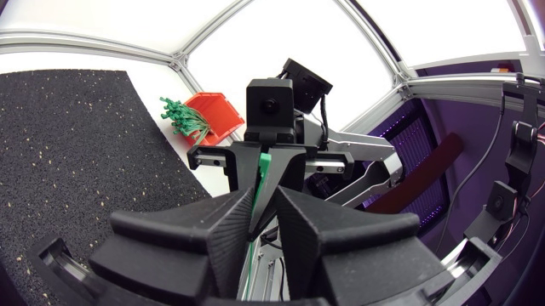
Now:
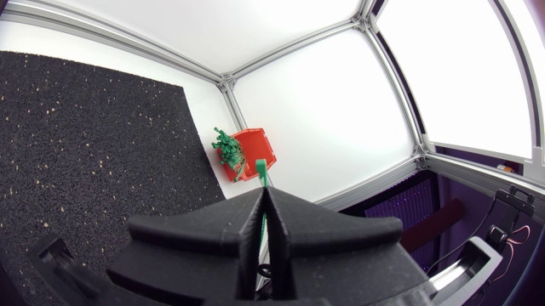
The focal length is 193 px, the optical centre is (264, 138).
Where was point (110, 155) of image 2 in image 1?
[49, 144]
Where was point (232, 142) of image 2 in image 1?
[183, 108]
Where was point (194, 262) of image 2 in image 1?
on the gripper
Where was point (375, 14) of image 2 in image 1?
out of view
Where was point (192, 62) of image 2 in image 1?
[134, 47]
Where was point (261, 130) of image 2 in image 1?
[221, 95]
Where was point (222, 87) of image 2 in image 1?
[175, 67]
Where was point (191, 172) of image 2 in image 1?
[142, 149]
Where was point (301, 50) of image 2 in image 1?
[246, 7]
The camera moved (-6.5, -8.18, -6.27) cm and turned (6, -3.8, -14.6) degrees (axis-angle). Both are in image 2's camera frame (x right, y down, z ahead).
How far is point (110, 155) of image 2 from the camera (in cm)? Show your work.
Same point in image 1: (49, 144)
Lens distortion: too large to triangulate
Depth ≈ 23.5 cm
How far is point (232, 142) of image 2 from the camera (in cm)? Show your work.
Same point in image 1: (183, 108)
Lens distortion: too large to triangulate
Depth ≈ 51.9 cm
